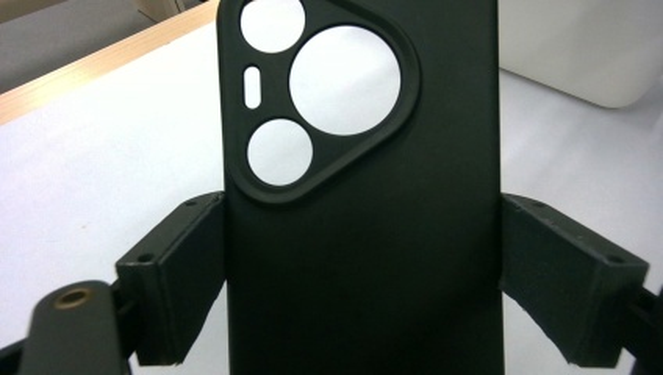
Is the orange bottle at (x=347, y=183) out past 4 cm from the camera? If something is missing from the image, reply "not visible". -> not visible
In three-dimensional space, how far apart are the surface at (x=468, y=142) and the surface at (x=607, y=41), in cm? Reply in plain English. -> approx 23.5 cm
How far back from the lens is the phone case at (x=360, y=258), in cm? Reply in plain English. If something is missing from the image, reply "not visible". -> Looks like 8.5 cm.
